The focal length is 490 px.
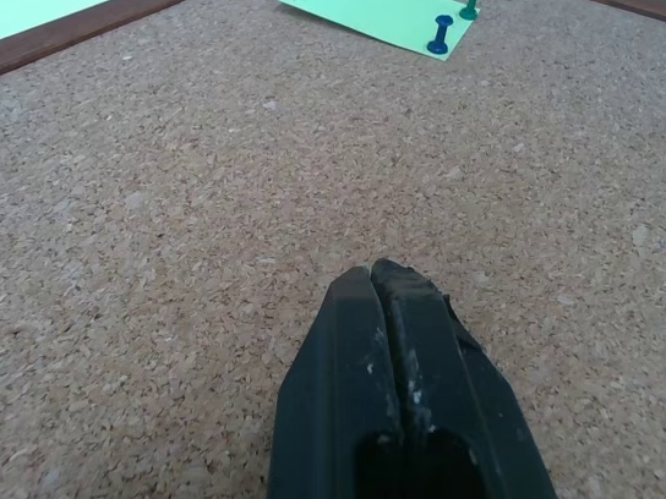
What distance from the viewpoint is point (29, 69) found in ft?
0.52

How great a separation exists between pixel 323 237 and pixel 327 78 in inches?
2.77

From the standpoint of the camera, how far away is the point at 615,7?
0.683ft

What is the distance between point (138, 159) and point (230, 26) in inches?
3.17

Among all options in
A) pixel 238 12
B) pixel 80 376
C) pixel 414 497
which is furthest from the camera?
pixel 238 12

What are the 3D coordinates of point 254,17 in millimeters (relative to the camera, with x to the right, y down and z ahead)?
(-31, -92, 188)

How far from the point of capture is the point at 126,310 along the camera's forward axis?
0.10 m

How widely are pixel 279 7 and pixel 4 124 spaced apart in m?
0.11

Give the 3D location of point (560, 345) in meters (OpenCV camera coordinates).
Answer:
(0.048, 0.020, 0.100)

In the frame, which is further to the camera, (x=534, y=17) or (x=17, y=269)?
(x=534, y=17)

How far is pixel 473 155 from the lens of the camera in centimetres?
13.7

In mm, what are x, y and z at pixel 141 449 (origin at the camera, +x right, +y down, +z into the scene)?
(-34, 35, 85)

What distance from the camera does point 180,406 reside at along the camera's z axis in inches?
3.54

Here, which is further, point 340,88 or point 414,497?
point 340,88

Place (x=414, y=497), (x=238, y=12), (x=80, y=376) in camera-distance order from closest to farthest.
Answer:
(x=414, y=497)
(x=80, y=376)
(x=238, y=12)

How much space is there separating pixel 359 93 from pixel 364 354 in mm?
110

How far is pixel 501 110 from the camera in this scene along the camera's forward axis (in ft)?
0.50

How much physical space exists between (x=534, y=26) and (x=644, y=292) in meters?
0.13

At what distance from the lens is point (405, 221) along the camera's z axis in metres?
0.12

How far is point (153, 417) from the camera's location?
88mm

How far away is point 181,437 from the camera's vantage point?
8.6cm

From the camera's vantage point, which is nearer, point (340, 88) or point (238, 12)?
point (340, 88)
